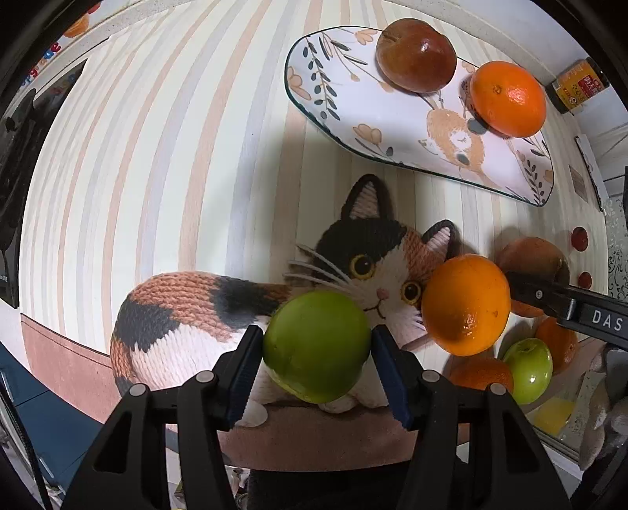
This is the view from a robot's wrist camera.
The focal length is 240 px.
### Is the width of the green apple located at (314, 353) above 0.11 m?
no

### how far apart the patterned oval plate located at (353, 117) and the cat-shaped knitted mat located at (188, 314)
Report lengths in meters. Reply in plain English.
Straight-line distance, the patterned oval plate located at (353, 117) to the cat-shaped knitted mat located at (188, 314): 0.178 m.

